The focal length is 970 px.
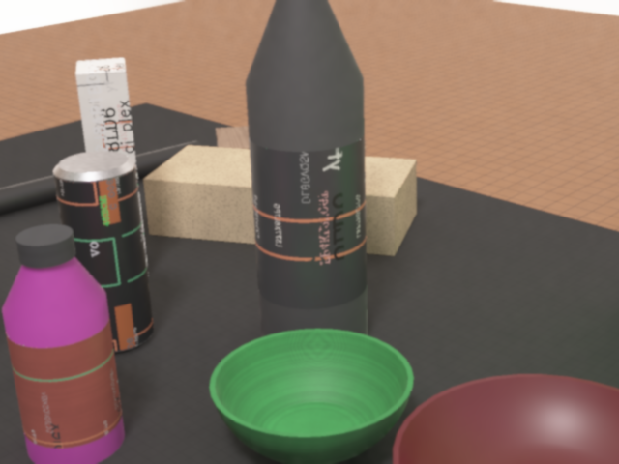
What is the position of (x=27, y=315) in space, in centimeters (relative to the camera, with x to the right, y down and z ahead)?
(-15.1, 4.5, 52.6)

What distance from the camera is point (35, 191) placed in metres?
0.937

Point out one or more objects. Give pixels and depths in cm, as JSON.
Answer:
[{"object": "bottle", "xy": [62, 353], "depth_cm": 53.1}, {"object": "bowl", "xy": [311, 394], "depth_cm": 60.8}, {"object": "can", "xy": [109, 237], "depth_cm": 64.3}]

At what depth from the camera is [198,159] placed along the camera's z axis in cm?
89.7

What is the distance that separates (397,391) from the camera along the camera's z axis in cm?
57.3

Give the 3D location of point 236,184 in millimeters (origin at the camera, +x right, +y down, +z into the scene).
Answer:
(-62, -41, 834)

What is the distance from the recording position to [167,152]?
1.020 metres

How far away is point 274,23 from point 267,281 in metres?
0.171

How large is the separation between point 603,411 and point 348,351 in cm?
15.8

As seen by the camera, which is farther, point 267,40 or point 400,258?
point 400,258

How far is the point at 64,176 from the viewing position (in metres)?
0.631

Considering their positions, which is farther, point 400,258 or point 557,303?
point 400,258

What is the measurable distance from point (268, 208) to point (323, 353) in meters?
0.100

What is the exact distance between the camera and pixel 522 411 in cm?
55.8

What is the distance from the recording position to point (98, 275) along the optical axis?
0.652 metres

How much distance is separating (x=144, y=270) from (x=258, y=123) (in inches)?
5.56

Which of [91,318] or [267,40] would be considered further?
[267,40]

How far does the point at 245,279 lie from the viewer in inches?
30.83
